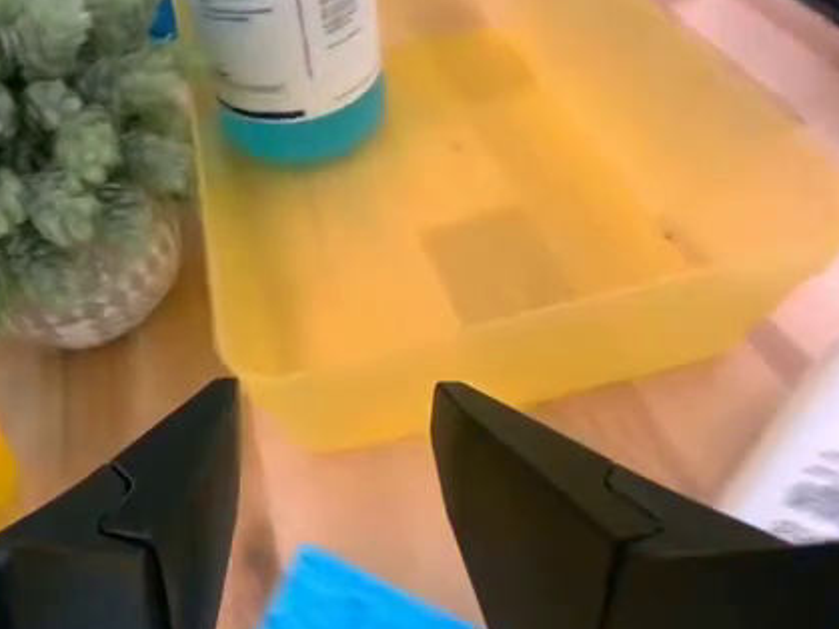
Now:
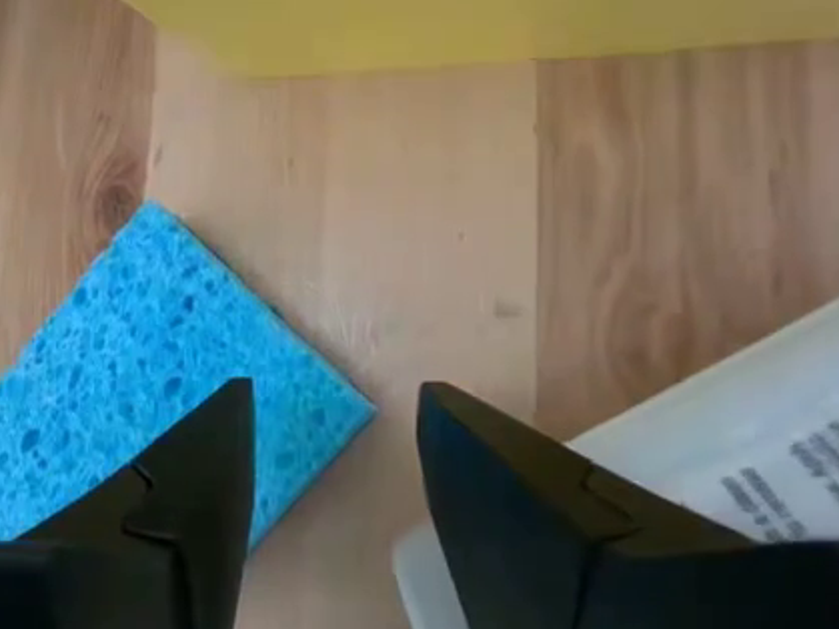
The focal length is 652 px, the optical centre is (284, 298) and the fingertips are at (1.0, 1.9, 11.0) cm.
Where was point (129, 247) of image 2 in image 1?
[301, 578]
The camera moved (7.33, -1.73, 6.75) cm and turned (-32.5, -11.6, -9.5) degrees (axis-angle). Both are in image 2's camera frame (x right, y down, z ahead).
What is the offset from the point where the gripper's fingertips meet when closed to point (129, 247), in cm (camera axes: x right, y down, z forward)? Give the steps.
Match in image 1: (301, 578)
Lens distortion: small
Without the rotation = (301, 578) rotated by (32.5, 11.6, 9.5) degrees = (418, 204)
Shift in x = 418 - 129 = 289 px
Pixels from centre = 418 - 284 = 134 px
Depth = (focal length * move right - pixels from centre * move ahead) / shift = (652 * 7.33 - 134 * 6.75) / 289 = (4779.16 - 904.5) / 289 = 3874.66 / 289 = 13.4 cm
Right of the camera = (x - centre x) * depth / focal length = (129 - 284) * 13.4 / 652 = -3.2 cm
Down from the camera = (y - centre y) * depth / focal length = (247 - 298) * 13.4 / 652 = -1.0 cm
Offset = (right, down, depth) - fingertips = (-3.2, -1.0, 13.4) - (1.0, 1.9, 11.0) = (-4.2, -2.9, 2.4) cm
Would closing now pinch that exact spot? no
